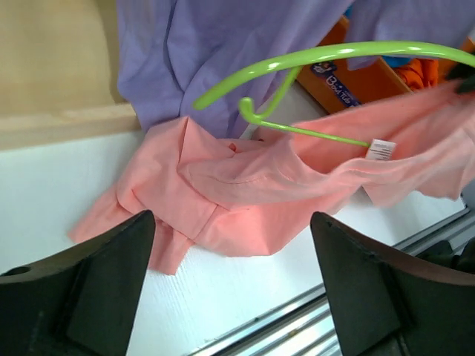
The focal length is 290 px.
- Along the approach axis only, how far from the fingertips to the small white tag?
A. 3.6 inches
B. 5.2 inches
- B
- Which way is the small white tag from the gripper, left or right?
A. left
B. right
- B
